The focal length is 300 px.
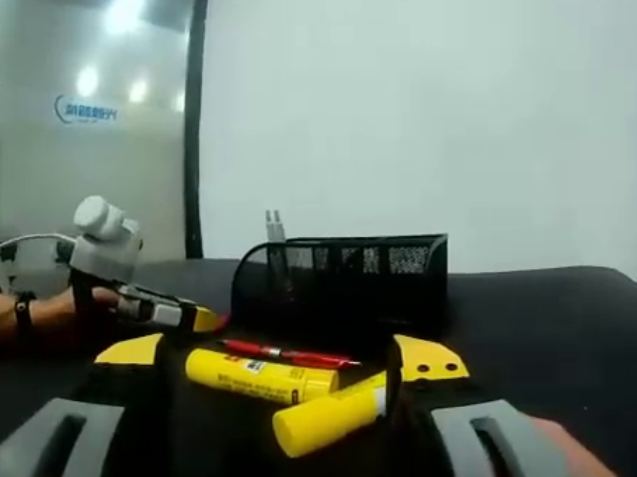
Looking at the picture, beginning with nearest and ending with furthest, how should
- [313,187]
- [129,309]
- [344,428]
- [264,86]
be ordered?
[344,428] → [129,309] → [313,187] → [264,86]

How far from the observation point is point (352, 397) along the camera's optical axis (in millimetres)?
148

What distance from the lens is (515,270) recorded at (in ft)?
1.59

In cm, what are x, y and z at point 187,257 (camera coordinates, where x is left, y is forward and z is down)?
(49.7, 105.6, 8.1)

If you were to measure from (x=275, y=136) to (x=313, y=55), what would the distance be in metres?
0.26

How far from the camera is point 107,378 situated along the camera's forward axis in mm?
67

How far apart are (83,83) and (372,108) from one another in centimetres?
94.3

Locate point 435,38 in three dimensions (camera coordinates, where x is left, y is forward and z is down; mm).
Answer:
(-273, 504, -421)

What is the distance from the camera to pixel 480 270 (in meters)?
0.53

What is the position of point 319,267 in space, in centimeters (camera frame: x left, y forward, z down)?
(-0.1, 35.5, 3.4)

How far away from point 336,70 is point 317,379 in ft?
2.32

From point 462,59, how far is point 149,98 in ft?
3.39

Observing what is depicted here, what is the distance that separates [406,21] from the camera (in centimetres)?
53.3

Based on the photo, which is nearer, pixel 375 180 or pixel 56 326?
pixel 56 326

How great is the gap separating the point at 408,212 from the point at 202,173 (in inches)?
30.40

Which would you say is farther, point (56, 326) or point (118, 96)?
point (118, 96)

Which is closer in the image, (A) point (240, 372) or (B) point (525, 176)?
(A) point (240, 372)

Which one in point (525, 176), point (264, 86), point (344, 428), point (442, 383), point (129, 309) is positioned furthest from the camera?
point (264, 86)

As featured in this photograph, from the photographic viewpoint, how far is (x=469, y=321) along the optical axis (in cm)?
29.4

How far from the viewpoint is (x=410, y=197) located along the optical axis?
1.971 ft

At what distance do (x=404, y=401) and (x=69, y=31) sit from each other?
1265 mm

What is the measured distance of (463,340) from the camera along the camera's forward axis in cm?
25.2

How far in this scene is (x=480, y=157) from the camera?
0.50 meters
